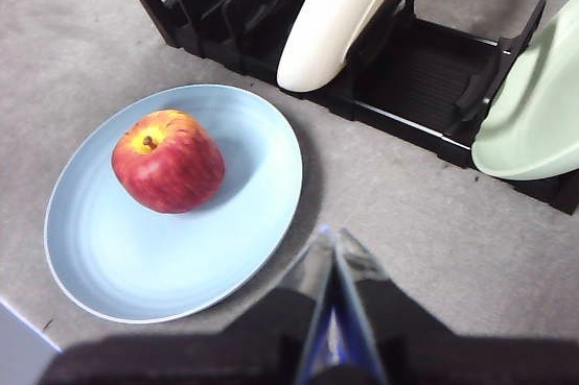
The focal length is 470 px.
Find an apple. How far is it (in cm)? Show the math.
Position in the image: (166, 160)
Edges: (132, 126), (206, 200)
Size in the image = √((206 − 132)² + (200 − 126)²) = 105 px
True size ≈ 7.3 cm
Distance from the camera = focal length × true size / size in the image = 470 × 7.3 / 105 = 32.7 cm
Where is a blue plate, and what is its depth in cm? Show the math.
Position in the image: (134, 264)
Edges: (74, 302), (271, 105)
Size in the image = √((271 − 74)² + (302 − 105)²) = 279 px
True size ≈ 19.8 cm
Distance from the camera = focal length × true size / size in the image = 470 × 19.8 / 279 = 33.4 cm
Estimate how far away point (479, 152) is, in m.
0.323
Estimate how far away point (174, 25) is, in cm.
45.2
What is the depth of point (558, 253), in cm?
31.3
